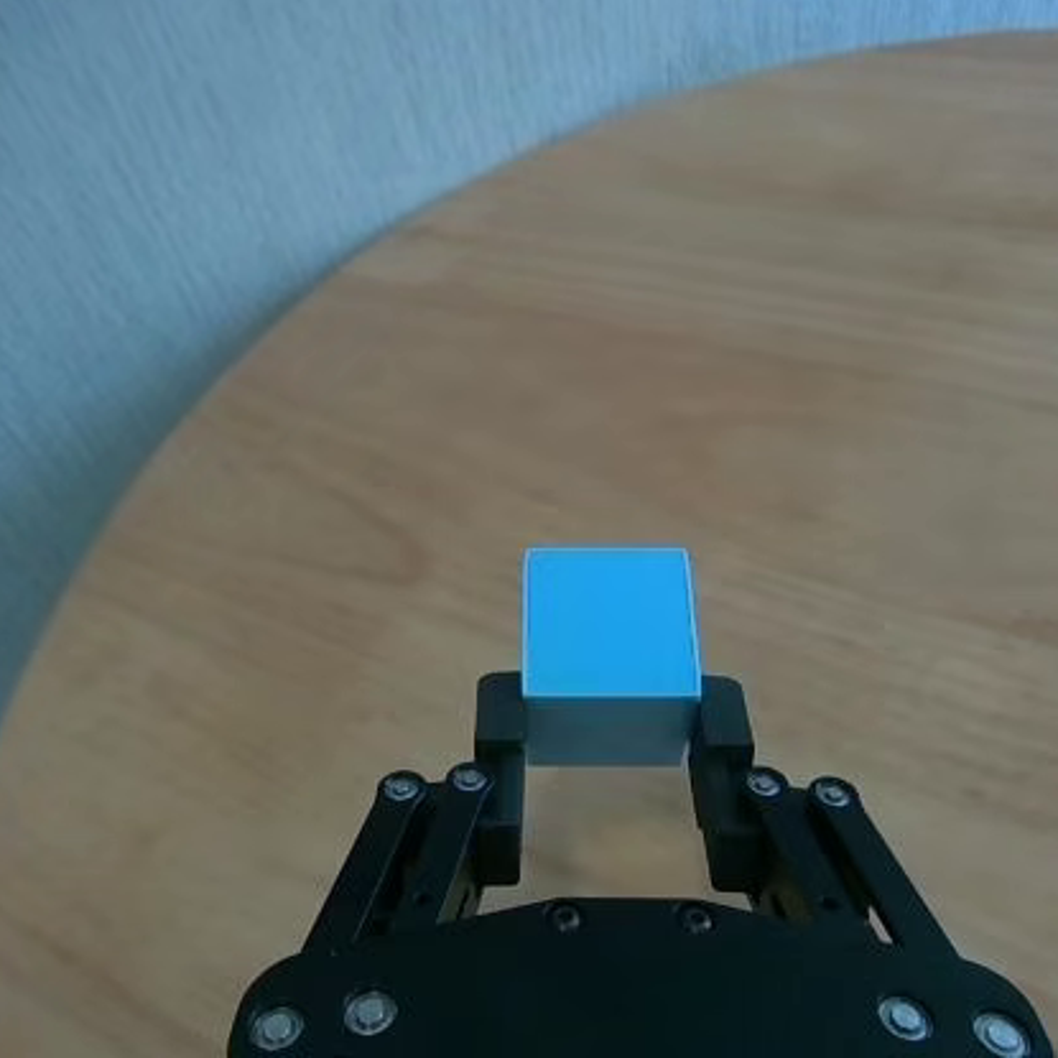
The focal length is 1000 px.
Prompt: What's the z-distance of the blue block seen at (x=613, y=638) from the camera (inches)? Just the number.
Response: 6.7

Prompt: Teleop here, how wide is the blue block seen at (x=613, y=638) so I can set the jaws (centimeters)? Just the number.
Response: 2.9

